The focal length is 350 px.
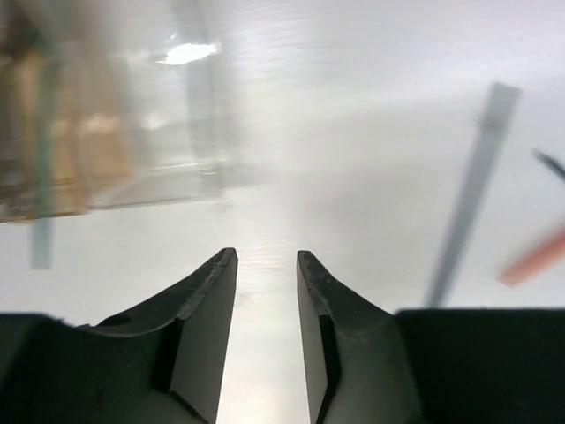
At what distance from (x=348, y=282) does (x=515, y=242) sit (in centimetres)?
12.6

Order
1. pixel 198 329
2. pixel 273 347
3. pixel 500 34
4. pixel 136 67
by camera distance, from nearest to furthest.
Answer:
pixel 198 329 → pixel 500 34 → pixel 136 67 → pixel 273 347

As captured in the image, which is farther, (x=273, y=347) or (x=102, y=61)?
(x=273, y=347)

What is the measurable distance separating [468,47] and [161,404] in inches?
9.65

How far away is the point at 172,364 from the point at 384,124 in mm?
209

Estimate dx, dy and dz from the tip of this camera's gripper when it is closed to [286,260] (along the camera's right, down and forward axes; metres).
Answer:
(0.011, 0.017, 0.127)

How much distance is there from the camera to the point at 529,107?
0.218 meters

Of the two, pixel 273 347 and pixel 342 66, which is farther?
pixel 273 347

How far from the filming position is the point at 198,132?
24.6cm

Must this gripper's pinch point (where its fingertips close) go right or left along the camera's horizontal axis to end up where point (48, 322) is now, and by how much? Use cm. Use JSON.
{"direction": "left", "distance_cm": 2.0}

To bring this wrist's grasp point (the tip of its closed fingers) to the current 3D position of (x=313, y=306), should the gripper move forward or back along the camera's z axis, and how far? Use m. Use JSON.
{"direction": "back", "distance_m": 0.061}

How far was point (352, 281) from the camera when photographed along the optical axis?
27.7cm

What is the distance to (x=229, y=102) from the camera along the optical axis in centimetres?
23.7

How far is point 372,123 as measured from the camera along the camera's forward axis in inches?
9.14

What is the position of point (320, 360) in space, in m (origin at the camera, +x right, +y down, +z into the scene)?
(0.009, 0.032, 0.076)

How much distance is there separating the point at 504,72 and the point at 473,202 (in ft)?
0.281

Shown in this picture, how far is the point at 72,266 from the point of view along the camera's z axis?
30.1 centimetres

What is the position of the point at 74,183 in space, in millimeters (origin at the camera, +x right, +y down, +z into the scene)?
(-123, -21, 206)

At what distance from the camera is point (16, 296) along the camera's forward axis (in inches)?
12.58

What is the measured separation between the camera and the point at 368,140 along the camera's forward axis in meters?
0.236

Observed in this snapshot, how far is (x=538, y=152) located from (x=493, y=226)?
5.7 cm

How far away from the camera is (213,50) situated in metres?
0.226

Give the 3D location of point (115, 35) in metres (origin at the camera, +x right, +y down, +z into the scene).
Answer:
(-0.110, -0.122, 0.229)

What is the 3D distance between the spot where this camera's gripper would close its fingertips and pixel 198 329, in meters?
0.064

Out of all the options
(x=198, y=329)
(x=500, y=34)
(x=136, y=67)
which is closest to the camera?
(x=198, y=329)

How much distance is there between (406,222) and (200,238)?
15.9 centimetres

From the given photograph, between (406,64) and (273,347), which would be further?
(273,347)
